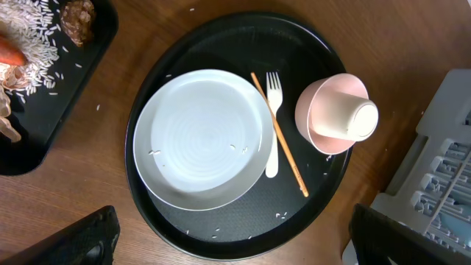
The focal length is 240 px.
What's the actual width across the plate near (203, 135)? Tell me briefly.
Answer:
Looks like 185mm.
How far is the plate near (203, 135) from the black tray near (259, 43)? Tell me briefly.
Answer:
Around 146mm.
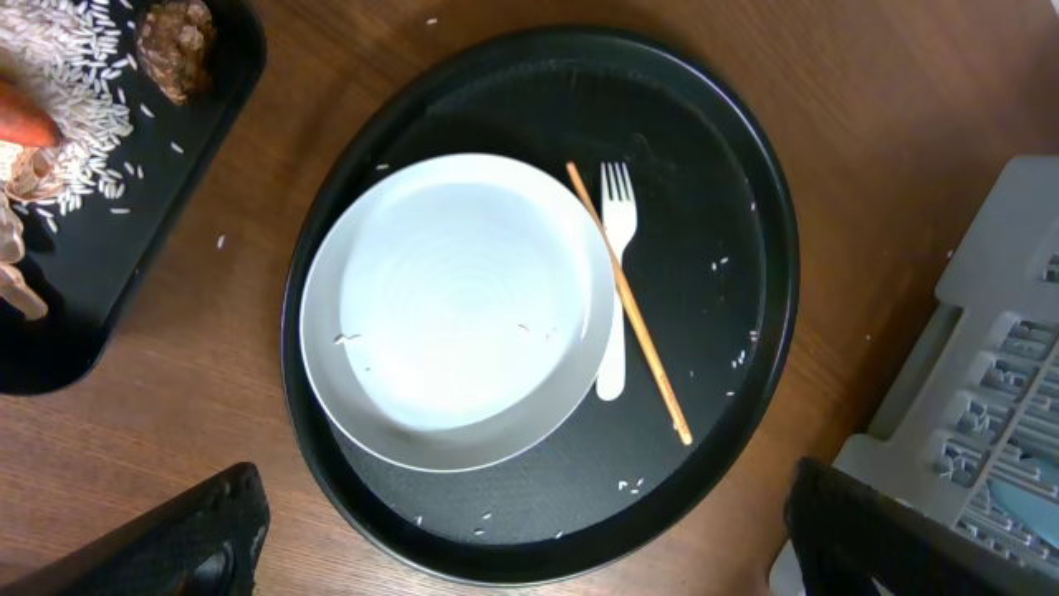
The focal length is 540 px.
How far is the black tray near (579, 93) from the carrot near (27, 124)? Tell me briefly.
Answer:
Around 263mm.
